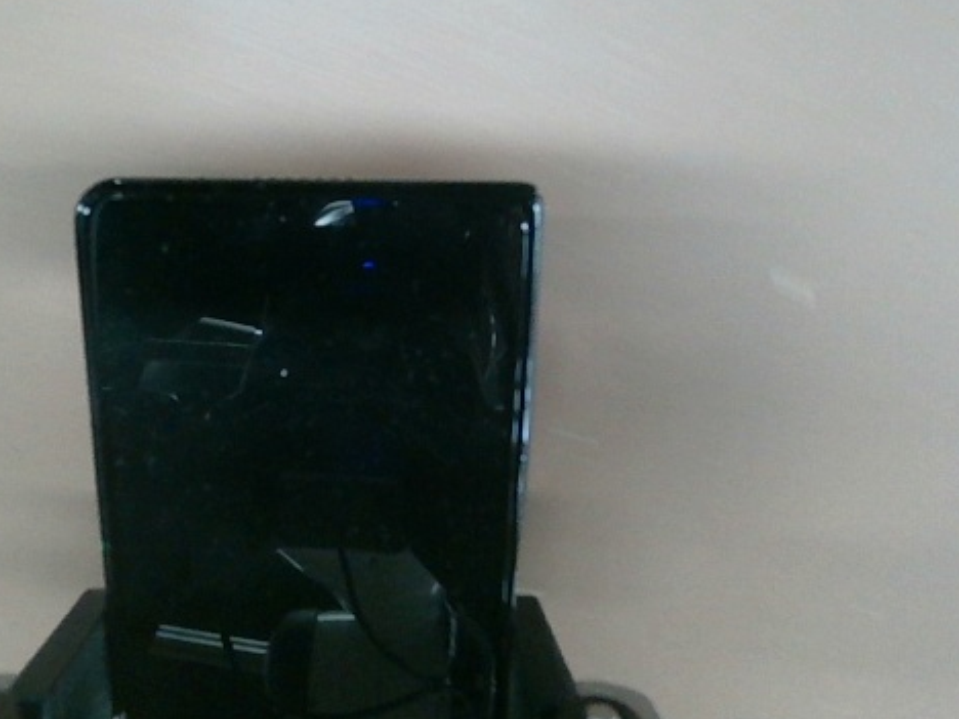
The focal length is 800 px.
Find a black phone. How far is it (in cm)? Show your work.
Location: (312, 345)
Edges: (101, 502), (519, 502)
Apparent size = 519 - 101 = 418 px
True size ~ 6.9 cm
Depth = focal length * true size / apparent size = 800 * 6.9 / 418 = 13.2 cm
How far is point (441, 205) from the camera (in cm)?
11.5
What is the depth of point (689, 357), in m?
0.184
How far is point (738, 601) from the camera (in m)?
0.200
